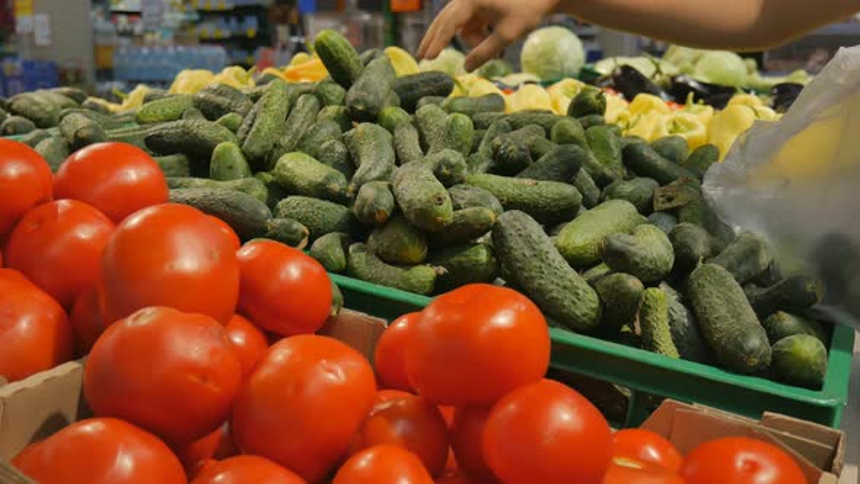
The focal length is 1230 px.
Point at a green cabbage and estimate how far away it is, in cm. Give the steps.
Pixel: (553, 54)
Endpoints: (521, 54), (585, 53)
Apparent size = sqrt((585 - 521)**2 + (54 - 53)**2) = 64 px
Physical size ~ 15.3 cm
Distance from the camera = focal length * physical size / apparent size = 1230 * 15.3 / 64 = 294.0 cm
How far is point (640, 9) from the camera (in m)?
1.43
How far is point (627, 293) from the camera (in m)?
1.20
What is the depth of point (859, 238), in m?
1.30
